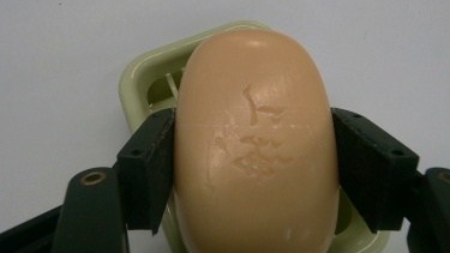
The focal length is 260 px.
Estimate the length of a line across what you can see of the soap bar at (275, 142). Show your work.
Real size ≈ 5.1 cm
Edge pixels: (174, 142), (334, 142)
Size in pixels = 334 − 174 = 160 px
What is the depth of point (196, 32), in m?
0.176
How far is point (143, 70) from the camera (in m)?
0.127
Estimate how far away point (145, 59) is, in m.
0.128
